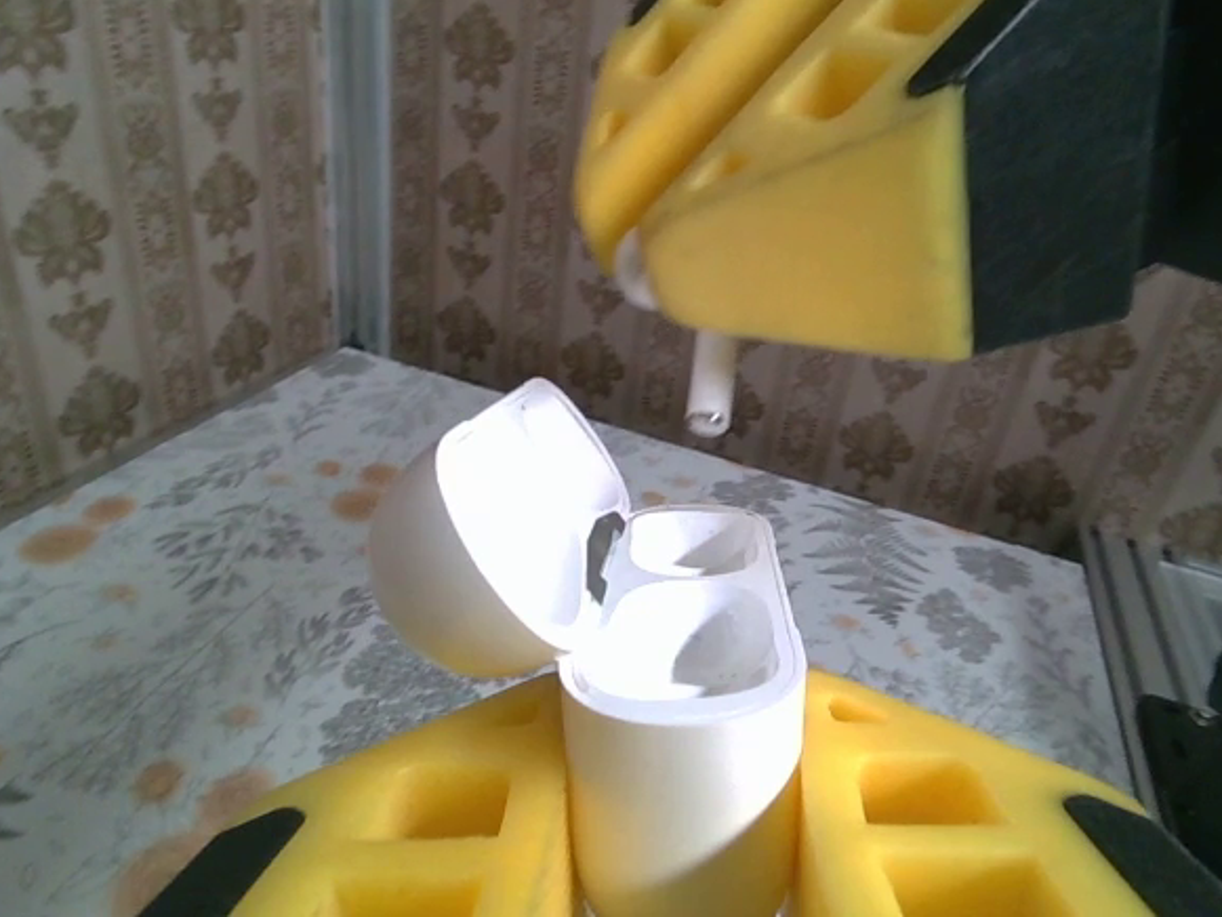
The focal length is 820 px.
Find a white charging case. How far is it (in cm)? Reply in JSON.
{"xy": [680, 730], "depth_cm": 6.1}
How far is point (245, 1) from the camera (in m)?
0.632
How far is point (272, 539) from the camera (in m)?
0.548
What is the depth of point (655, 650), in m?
0.078
